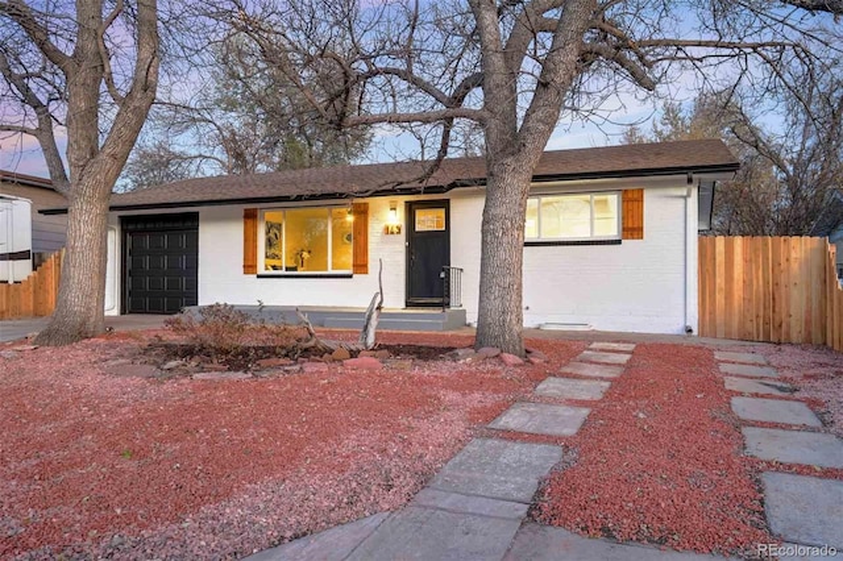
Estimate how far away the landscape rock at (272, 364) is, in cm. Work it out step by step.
Opposite edges: (255, 364), (294, 362)
Real span: about 40.5 cm
Apparent span = sqrt((294 - 255)^2 + (364 - 362)^2) = 39 px
Focal length: about 570 px
Distance from the camera = focal length * real span / apparent span = 570 * 40.5 / 39 = 591.9 cm
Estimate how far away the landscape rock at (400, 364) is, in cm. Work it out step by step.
Opposite edges: (385, 363), (412, 365)
Real span: about 28.6 cm
Apparent span = sqrt((412 - 385)^2 + (365 - 363)^2) = 27 px
Distance from the camera = focal length * real span / apparent span = 570 * 28.6 / 27 = 603.8 cm
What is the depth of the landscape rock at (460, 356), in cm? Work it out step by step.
Opposite edges: (444, 356), (475, 354)
Real span: about 35.3 cm
Apparent span = sqrt((475 - 444)^2 + (356 - 354)^2) = 31 px
Distance from the camera = focal length * real span / apparent span = 570 * 35.3 / 31 = 649.1 cm
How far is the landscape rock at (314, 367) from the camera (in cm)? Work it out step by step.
Opposite edges: (301, 367), (328, 366)
Real span: about 27.2 cm
Apparent span = sqrt((328 - 301)^2 + (367 - 366)^2) = 27 px
Distance from the camera = focal length * real span / apparent span = 570 * 27.2 / 27 = 574.2 cm
